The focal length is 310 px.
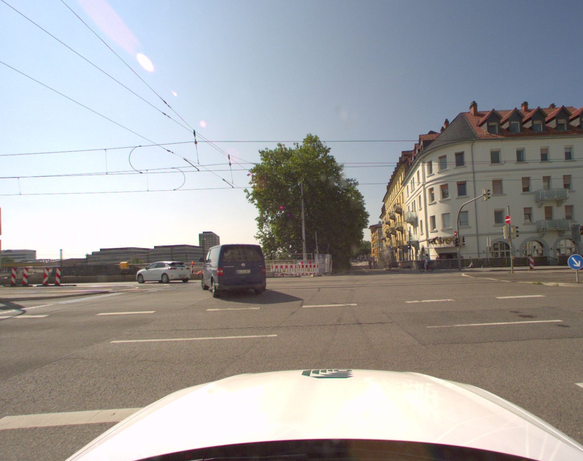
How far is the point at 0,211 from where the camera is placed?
14.1 metres

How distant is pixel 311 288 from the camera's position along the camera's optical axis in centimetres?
1327

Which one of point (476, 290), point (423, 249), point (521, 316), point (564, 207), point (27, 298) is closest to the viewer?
point (521, 316)

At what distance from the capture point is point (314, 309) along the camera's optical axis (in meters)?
8.26

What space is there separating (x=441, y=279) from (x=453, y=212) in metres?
22.6

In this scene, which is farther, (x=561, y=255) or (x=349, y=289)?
(x=561, y=255)

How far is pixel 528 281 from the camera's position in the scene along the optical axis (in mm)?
11876

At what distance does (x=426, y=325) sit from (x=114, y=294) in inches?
501

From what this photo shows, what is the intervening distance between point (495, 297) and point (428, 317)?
12.2 feet

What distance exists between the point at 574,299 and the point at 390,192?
223 feet

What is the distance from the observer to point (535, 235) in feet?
104

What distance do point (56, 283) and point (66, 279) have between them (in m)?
5.83

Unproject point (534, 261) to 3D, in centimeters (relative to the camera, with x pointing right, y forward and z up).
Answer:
(2085, 2406, -255)

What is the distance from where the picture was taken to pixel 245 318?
754 centimetres

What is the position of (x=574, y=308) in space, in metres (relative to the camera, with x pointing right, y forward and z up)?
(7.03, 6.78, -1.89)

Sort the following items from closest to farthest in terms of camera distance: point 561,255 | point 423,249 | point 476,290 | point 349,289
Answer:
point 476,290 → point 349,289 → point 561,255 → point 423,249

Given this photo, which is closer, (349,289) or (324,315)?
(324,315)

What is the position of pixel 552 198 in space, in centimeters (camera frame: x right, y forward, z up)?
(2880, 3118, 349)

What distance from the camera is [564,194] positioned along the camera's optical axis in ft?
101

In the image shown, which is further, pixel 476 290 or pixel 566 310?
pixel 476 290

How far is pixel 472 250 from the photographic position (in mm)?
32554

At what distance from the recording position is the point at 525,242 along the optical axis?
31.7m

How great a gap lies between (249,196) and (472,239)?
1020 inches
